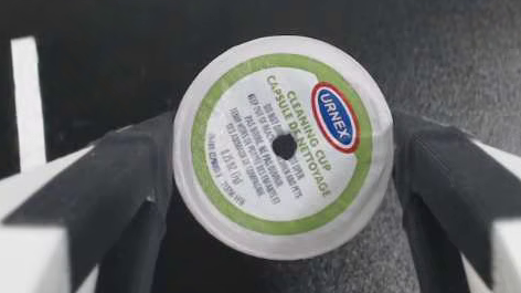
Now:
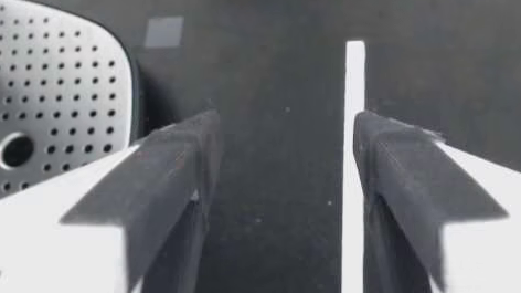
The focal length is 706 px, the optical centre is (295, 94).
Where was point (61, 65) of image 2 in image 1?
out of view
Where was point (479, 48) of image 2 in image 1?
[195, 27]
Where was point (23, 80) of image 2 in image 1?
out of view
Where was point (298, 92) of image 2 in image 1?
out of view
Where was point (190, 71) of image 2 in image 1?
out of view
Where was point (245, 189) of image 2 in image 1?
out of view
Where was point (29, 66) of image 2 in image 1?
out of view
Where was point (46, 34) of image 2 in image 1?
out of view
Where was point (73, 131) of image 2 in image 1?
out of view
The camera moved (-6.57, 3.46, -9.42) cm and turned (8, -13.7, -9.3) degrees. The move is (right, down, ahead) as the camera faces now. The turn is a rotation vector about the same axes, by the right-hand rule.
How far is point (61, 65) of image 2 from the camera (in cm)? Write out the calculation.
Same point in image 1: out of view, so can't triangulate
Depth ≈ 35.7 cm
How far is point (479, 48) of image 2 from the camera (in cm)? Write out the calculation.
Same point in image 1: (195, 27)
Lens distortion: small
Corrected for the turn = (195, 27) rotated by (-8, 13.7, 9.3) degrees = (368, 124)
Shift in x = 368 - 479 = -111 px
Pixels from centre = 368 - 295 = 73 px
Depth = (focal length · move right - pixels from centre · move ahead) / shift = (706 · (-6.57) - 73 · (-9.42)) / (-111) = (-4638.42 - (-687.66)) / (-111) = -3950.76 / (-111) = 35.6 cm
